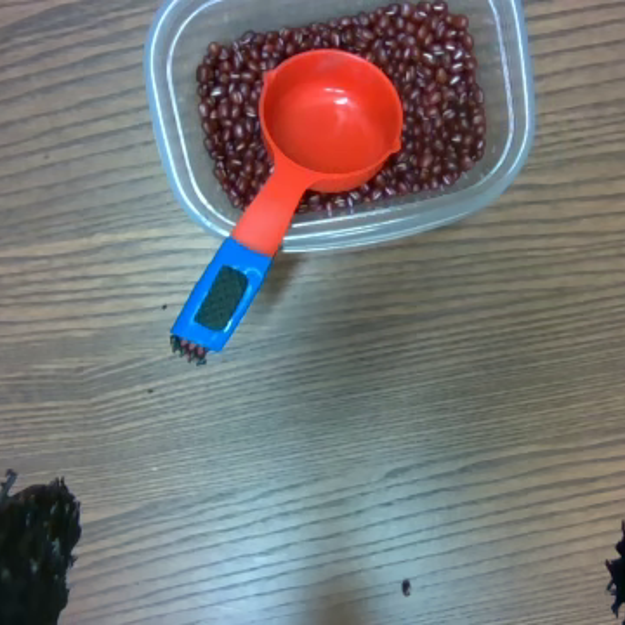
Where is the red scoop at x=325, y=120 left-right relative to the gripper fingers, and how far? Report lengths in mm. left: 16mm
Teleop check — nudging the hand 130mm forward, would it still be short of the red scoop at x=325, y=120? yes
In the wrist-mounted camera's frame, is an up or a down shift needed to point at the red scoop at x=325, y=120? up
